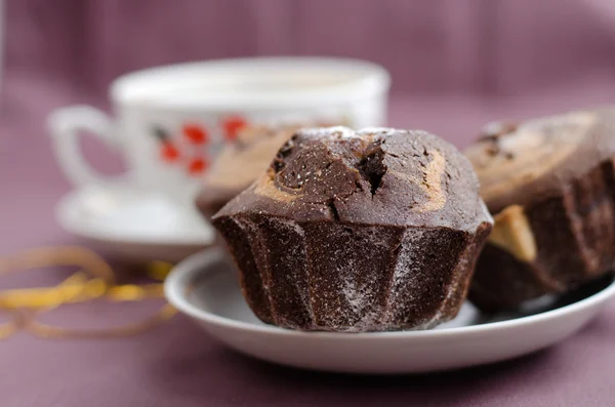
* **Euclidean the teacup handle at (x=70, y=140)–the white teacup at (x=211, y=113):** 6.5 cm
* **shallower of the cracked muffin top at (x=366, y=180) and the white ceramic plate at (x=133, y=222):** the cracked muffin top
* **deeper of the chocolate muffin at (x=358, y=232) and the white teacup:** the white teacup
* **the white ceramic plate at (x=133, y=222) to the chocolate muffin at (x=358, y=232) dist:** 15.1 cm
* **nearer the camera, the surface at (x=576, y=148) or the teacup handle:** the surface at (x=576, y=148)
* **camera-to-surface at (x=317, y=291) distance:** 30.8 cm
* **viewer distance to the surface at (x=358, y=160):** 31.4 cm
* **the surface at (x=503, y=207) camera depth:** 33.3 cm
